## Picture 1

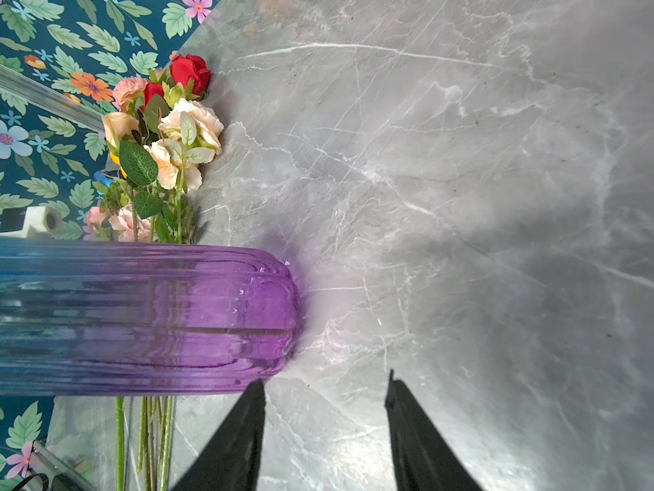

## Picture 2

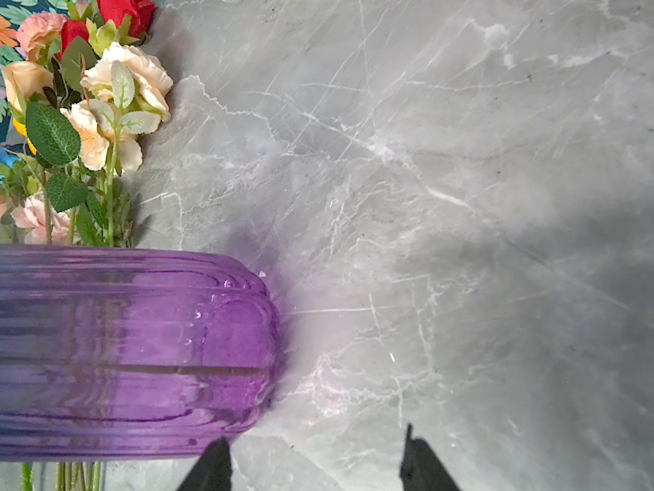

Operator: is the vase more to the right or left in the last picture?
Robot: left
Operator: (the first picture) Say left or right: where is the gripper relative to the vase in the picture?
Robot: right
